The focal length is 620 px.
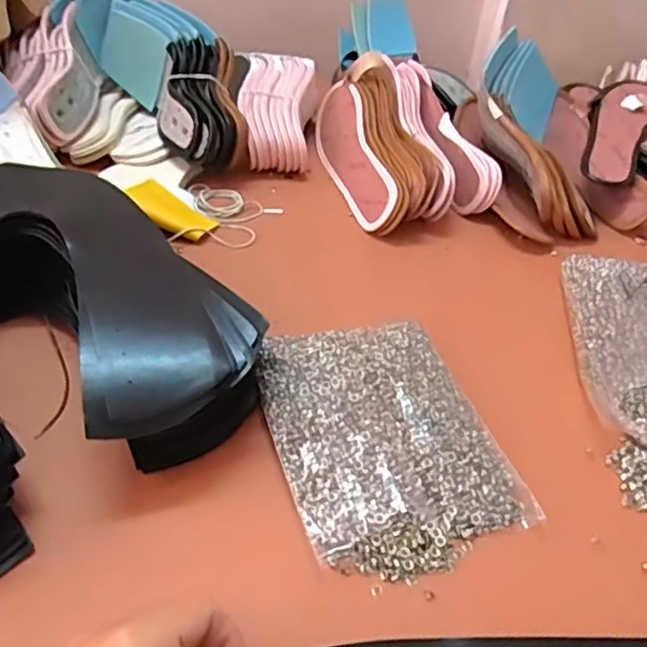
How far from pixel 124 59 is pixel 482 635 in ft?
2.239

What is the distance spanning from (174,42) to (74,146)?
0.530 ft

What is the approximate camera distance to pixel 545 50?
88.4 cm

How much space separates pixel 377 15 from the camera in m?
0.784

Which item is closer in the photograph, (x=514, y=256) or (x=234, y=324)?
(x=234, y=324)

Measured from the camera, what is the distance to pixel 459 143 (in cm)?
63.8

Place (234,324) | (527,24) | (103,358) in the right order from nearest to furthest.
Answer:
(103,358)
(234,324)
(527,24)

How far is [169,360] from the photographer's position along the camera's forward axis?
13.83 inches

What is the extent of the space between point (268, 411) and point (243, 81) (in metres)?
0.448

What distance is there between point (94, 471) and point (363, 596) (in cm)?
17.3

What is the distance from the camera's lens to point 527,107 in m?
0.706

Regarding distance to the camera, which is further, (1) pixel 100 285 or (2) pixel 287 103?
(2) pixel 287 103

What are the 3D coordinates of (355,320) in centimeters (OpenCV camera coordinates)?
(2.5, -0.2, 49.7)

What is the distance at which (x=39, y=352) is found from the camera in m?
0.437

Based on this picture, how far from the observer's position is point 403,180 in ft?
1.915

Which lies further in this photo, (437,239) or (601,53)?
(601,53)

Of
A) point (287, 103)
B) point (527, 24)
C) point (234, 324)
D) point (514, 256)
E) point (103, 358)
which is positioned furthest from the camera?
point (527, 24)

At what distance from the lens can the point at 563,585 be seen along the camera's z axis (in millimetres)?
336

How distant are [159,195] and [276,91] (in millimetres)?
203

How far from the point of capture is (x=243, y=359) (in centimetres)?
36.4

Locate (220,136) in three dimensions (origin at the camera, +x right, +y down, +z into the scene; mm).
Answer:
(-100, -182, 605)

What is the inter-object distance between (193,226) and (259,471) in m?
0.268

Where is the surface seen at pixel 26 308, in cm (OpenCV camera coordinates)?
(-21.5, -1.1, 44.9)
